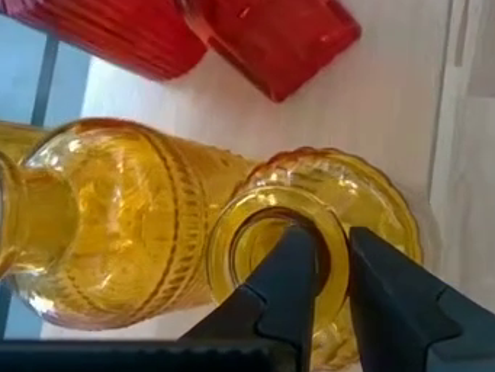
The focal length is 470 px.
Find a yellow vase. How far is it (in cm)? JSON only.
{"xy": [89, 225], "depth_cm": 12.2}
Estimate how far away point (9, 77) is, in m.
1.92
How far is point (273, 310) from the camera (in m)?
0.07
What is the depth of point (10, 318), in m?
1.68
